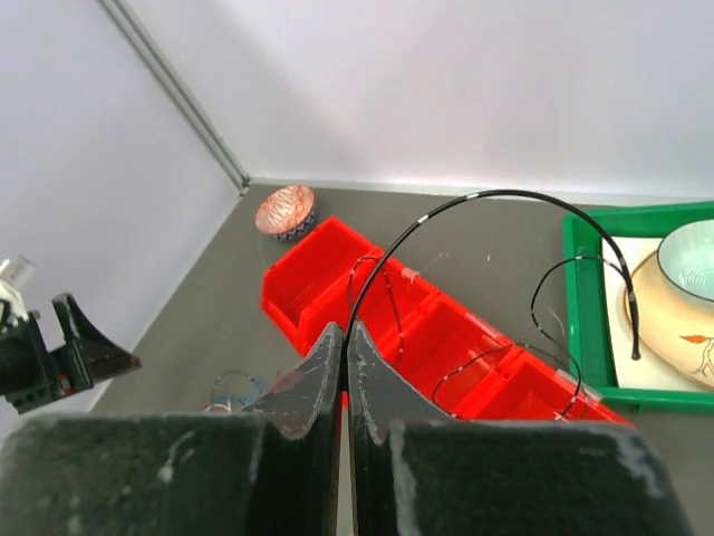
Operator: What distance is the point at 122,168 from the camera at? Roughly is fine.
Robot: roughly 0.80 metres
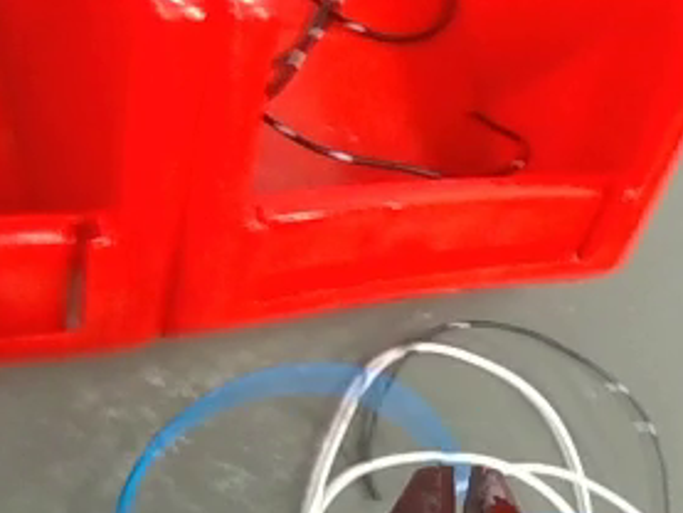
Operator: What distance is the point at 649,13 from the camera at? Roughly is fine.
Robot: roughly 0.21 metres
